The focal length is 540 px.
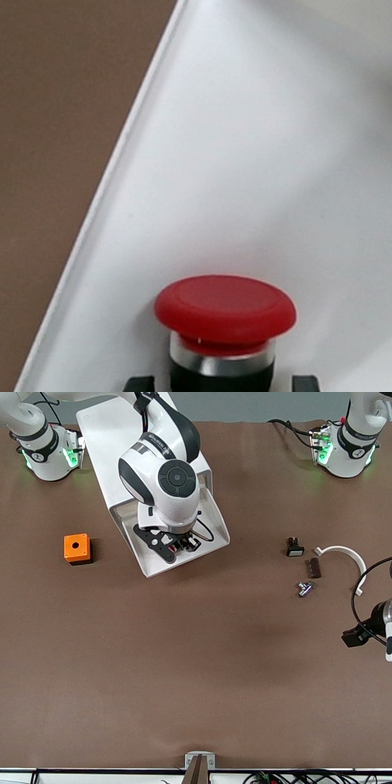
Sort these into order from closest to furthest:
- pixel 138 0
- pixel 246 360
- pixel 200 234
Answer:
1. pixel 246 360
2. pixel 200 234
3. pixel 138 0

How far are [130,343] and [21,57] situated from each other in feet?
0.635

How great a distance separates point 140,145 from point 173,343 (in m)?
0.053

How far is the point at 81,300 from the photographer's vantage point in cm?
15.5

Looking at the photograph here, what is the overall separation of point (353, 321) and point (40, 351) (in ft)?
0.309

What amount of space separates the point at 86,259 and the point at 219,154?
48 millimetres

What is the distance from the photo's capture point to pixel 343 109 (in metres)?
0.149

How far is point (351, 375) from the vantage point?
0.168 metres

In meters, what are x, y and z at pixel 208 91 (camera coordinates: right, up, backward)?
(0.004, 0.028, -0.147)

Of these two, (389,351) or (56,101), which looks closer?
(389,351)

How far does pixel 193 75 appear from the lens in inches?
5.75

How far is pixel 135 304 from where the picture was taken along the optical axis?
156 millimetres

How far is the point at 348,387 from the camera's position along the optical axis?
0.169 m

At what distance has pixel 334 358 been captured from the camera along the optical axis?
166mm

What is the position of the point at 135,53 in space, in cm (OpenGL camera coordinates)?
(-3.2, 7.7, -29.9)

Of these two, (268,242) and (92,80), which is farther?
(92,80)

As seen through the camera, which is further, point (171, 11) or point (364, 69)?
point (171, 11)

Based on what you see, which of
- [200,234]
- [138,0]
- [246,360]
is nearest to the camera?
[246,360]

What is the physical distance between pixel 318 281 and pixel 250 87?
0.200 ft

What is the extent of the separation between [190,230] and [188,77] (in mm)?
42

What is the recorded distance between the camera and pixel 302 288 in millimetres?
160

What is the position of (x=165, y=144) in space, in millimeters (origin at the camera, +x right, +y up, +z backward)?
(-8, 14, -148)

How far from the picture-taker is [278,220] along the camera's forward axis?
15.5cm
